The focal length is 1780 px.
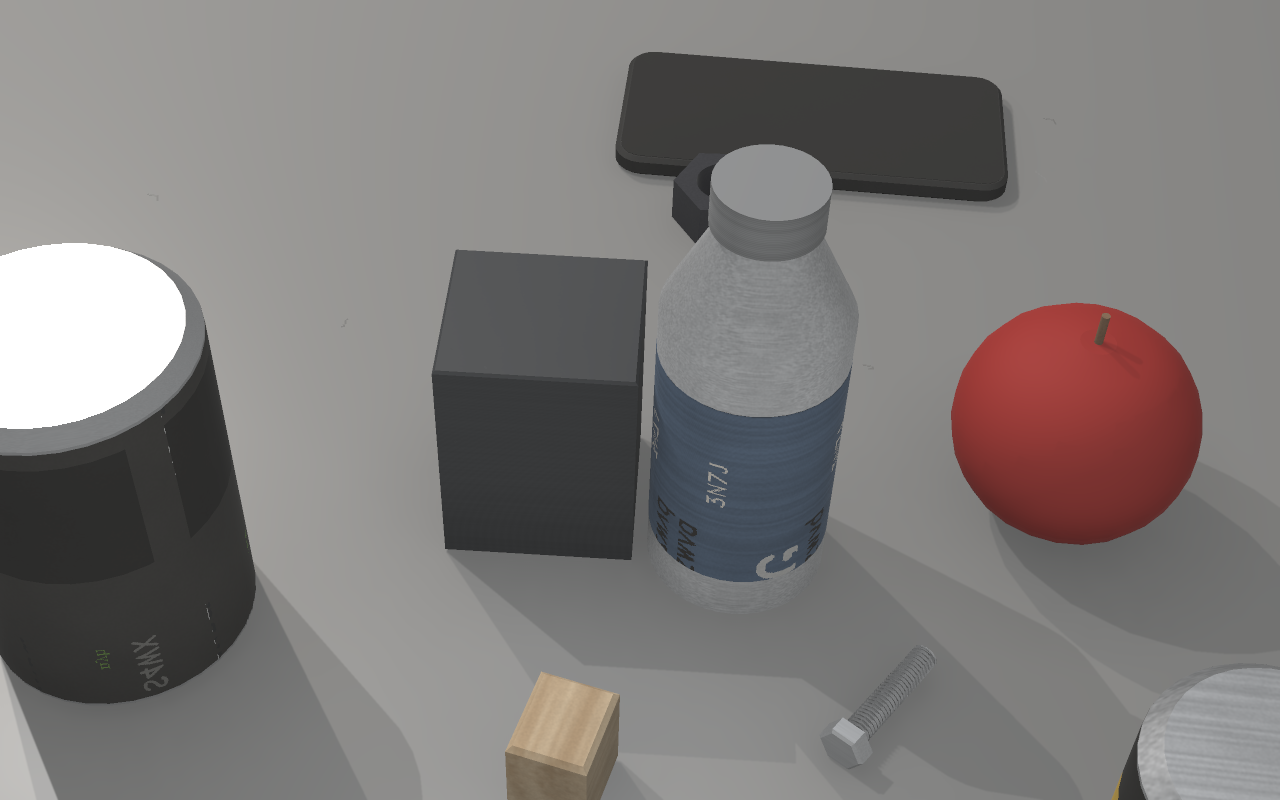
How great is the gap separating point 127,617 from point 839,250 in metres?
0.289

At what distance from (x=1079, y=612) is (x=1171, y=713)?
0.616 ft

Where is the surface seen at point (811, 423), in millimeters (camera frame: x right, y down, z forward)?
(45, 6, 469)

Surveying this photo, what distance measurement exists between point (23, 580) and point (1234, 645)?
1.103 feet

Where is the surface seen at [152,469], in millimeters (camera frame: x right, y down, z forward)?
(-119, 17, 436)

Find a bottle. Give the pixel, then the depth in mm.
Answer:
(750, 388), 454 mm

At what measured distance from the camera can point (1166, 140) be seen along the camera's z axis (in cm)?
68.6

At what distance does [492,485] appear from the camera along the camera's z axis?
1.680 ft

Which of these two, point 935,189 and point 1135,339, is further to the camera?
point 935,189

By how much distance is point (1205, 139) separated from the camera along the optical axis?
68.8cm

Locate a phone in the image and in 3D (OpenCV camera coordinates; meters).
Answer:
(821, 120), at (0.069, -0.106, 0.675)

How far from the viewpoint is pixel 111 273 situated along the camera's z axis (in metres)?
0.453

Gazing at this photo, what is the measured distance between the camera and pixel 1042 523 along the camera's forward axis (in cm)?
51.5

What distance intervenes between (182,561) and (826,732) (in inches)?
6.96

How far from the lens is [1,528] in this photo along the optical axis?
436 millimetres

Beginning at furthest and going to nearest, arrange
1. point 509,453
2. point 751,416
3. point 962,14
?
1. point 962,14
2. point 509,453
3. point 751,416

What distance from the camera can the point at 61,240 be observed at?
628mm

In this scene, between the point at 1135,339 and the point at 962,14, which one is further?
the point at 962,14

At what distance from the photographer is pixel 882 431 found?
574mm
